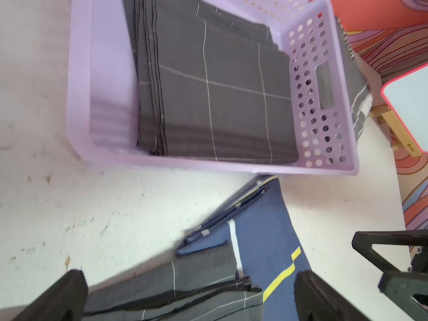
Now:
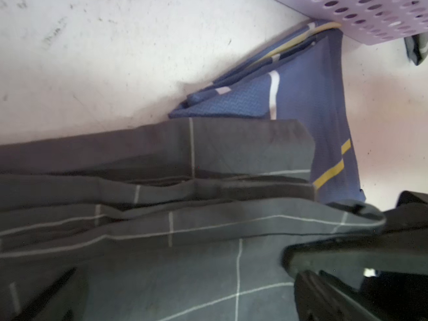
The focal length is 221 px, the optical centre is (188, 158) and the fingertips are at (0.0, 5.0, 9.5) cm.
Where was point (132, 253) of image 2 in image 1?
out of view
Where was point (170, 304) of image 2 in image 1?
out of view
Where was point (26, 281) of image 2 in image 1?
out of view
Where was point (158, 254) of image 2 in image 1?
out of view
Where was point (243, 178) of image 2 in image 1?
[200, 289]
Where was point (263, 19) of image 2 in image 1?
[219, 184]
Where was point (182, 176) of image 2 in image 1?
[169, 298]
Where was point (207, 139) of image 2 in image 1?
[181, 272]
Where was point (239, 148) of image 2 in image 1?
[199, 273]
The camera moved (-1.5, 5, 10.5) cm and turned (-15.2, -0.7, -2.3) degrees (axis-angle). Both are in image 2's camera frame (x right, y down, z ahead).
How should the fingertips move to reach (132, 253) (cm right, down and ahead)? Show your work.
Match in image 1: out of view, so can't triangulate
Depth by eye ≈ 10.5 cm
Right of the camera ≈ -2.7 cm
Down from the camera ≈ 4.2 cm
From the fingertips = (right, down, depth) − fingertips = (-2.7, 4.2, 10.5) − (0.0, 5.0, 9.5) = (-2.7, -0.8, 1.0) cm
Between the fingers? maybe
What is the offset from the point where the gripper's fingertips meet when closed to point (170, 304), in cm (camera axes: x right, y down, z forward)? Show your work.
Match in image 1: out of view, so can't triangulate
Depth by eye ≈ 11.8 cm
Right of the camera ≈ -1.0 cm
Down from the camera ≈ 7.3 cm
From the fingertips = (right, down, depth) − fingertips = (-1.0, 7.3, 11.8) − (0.0, 5.0, 9.5) = (-1.0, 2.3, 2.3) cm
Between the fingers? no
